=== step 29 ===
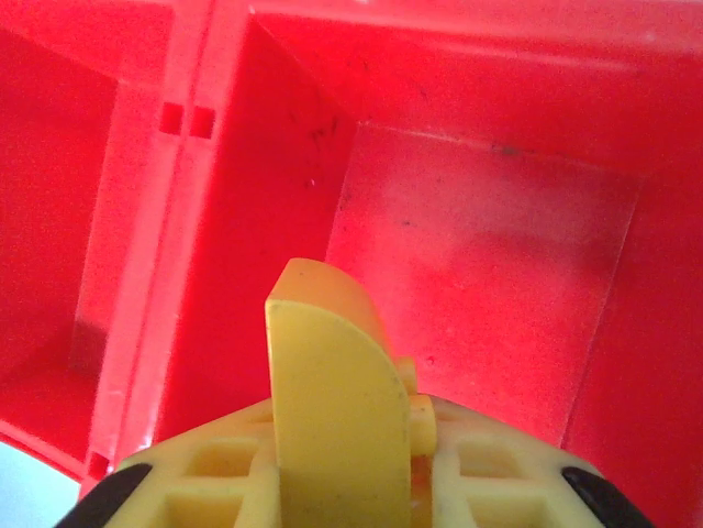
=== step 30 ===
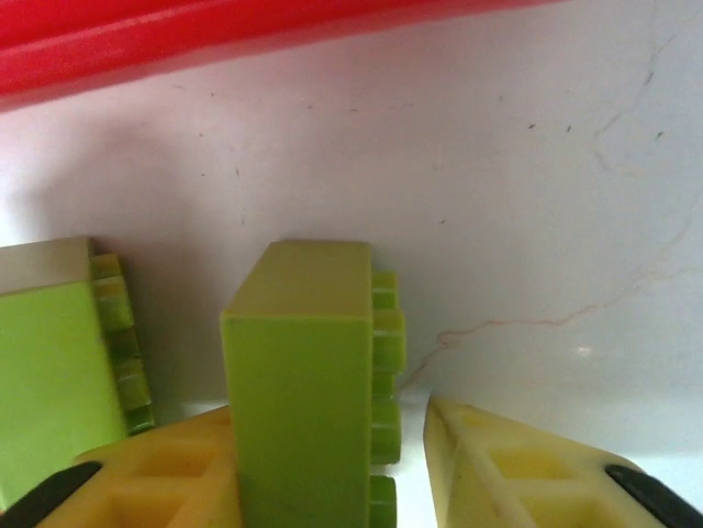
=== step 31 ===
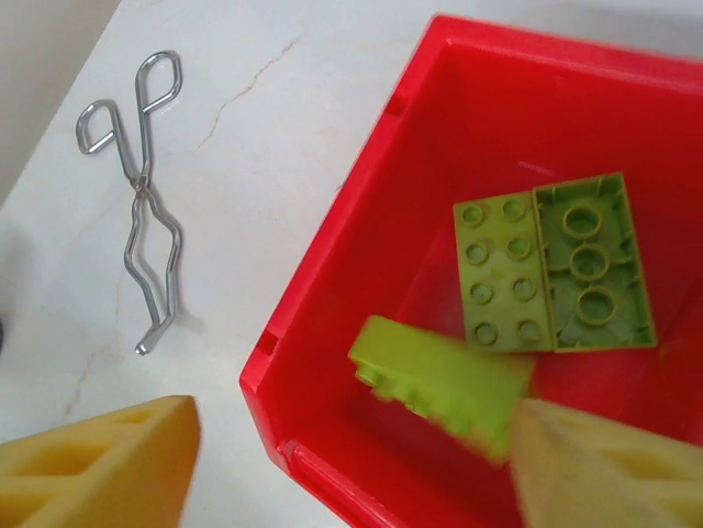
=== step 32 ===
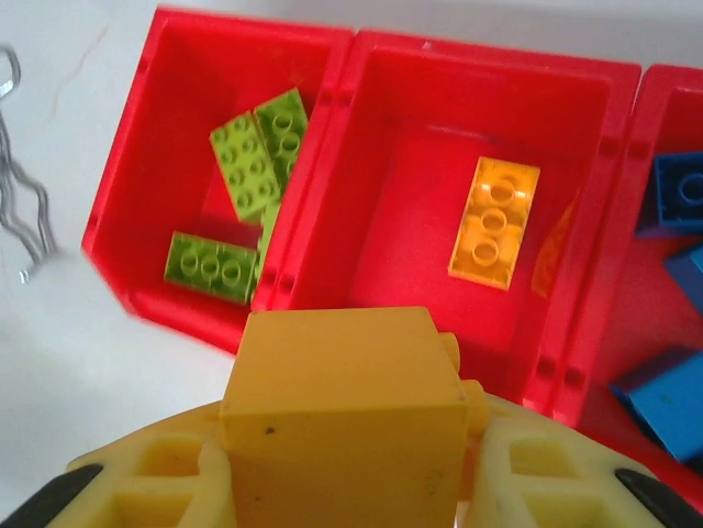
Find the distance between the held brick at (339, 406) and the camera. Roughly 6.4 centimeters
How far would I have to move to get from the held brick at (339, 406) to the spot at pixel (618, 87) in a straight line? Roughly 17.2 centimeters
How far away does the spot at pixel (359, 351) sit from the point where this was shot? Roughly 7.7 centimeters
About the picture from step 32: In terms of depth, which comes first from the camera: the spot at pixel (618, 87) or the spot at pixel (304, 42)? The spot at pixel (618, 87)
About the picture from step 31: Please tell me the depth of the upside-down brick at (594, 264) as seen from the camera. Roughly 15.9 centimeters
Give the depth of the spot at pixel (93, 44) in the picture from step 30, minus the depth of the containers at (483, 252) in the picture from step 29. -7.4 centimeters
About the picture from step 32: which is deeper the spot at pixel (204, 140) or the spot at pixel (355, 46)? The spot at pixel (204, 140)
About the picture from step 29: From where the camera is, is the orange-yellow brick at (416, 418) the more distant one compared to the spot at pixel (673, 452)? No
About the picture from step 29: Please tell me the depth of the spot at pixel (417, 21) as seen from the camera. Roughly 8.2 centimeters
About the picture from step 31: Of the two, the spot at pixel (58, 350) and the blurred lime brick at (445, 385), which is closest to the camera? The blurred lime brick at (445, 385)
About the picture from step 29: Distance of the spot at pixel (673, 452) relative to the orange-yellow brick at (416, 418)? Roughly 6.2 centimeters
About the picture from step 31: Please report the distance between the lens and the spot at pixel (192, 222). Roughly 27.8 centimeters
